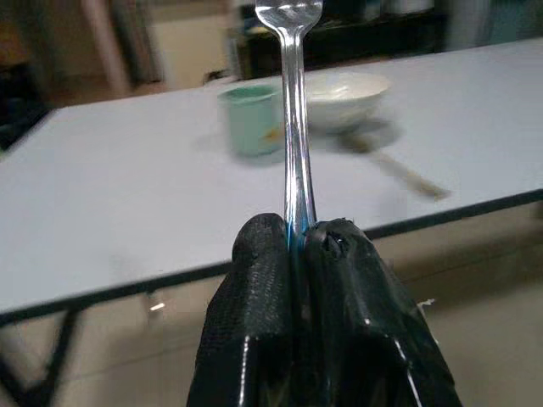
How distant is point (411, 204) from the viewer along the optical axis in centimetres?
33.1

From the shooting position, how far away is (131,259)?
0.299m

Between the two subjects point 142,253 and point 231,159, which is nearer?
point 142,253

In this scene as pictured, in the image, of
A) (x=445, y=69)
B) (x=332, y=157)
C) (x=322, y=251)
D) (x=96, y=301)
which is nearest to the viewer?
(x=322, y=251)

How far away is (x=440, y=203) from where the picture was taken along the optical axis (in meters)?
0.329

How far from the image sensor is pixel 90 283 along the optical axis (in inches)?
10.94

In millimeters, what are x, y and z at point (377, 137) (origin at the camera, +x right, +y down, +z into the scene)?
(142, -92, 471)

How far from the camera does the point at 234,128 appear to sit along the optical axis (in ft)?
1.412

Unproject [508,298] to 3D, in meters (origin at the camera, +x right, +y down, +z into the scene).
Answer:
(0.685, 0.269, 0.999)

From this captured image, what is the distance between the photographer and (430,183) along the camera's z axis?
0.361 meters

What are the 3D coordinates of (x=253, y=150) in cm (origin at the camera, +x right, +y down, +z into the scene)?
(-2.5, -7.0, 44.3)

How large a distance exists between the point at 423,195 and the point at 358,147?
129 millimetres

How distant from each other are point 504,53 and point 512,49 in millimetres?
48

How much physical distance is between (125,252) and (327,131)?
0.310m

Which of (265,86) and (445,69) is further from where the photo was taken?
(445,69)

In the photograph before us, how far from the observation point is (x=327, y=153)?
1.453 feet

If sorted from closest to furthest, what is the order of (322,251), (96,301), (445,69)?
(322,251) < (96,301) < (445,69)

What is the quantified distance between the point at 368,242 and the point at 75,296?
262 mm

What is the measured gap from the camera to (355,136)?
479 millimetres

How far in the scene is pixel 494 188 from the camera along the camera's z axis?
34.3cm

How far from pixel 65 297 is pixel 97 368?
0.797 m

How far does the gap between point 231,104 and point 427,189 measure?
0.240 meters
